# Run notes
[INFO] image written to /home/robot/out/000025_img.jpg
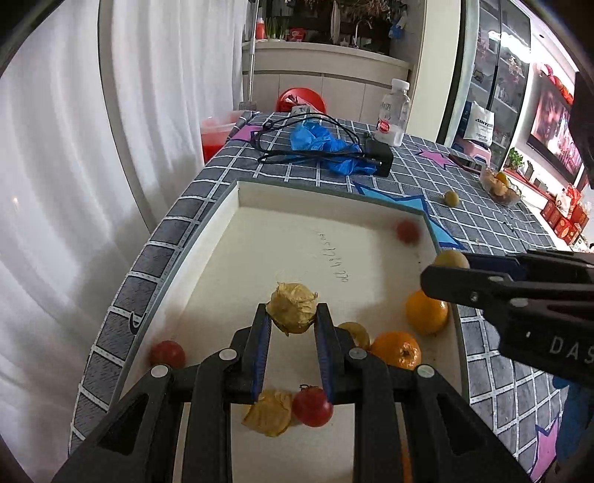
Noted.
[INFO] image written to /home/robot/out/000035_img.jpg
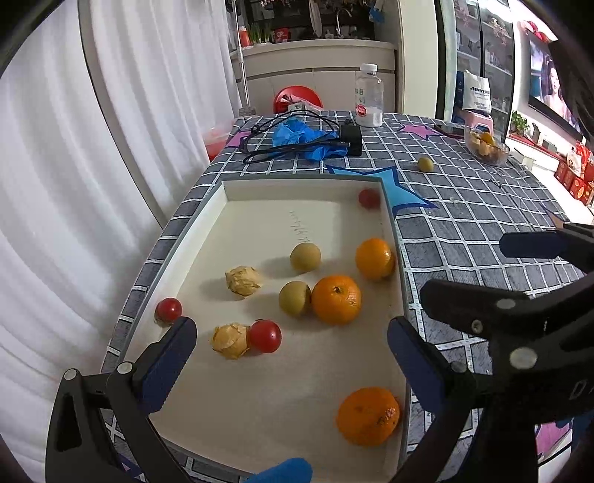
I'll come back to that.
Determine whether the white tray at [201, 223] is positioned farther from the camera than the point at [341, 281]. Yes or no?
yes
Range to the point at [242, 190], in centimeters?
29.3
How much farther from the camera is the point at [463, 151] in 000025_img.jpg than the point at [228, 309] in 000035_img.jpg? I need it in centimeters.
108.1
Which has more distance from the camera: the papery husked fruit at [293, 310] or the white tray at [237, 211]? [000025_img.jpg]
white tray
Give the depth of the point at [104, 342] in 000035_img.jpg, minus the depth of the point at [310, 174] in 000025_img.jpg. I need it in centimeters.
10.0
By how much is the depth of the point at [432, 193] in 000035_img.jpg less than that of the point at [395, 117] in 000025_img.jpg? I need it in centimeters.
12.5
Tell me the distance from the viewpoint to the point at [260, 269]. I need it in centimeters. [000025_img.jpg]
19.2
